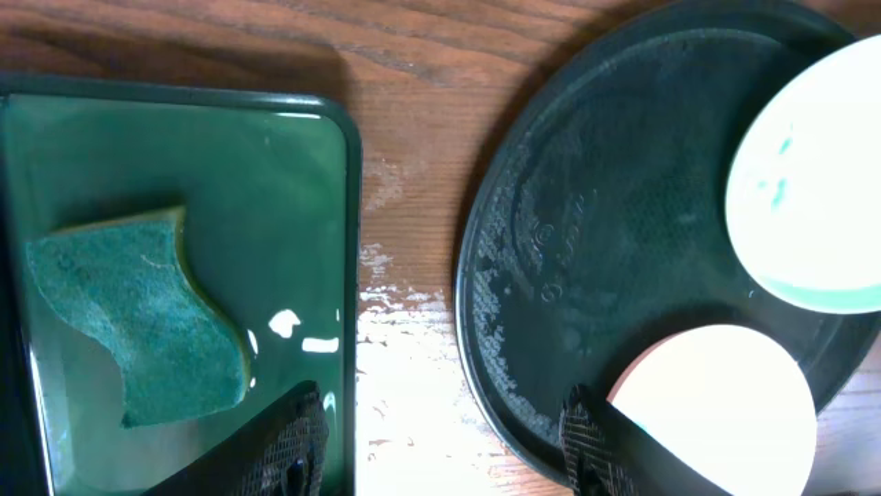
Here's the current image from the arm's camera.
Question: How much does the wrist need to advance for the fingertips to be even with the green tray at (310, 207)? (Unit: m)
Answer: 0.174 m.

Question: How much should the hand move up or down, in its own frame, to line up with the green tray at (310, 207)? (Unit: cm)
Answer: 2.1 cm down.

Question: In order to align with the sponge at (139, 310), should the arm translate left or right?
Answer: Left.

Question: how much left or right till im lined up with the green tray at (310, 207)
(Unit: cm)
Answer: 7.7 cm to the left.

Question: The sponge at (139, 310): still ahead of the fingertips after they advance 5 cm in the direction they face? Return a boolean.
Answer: True

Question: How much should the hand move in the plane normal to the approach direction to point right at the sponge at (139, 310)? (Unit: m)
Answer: 0.157 m to the left and 0.057 m down.

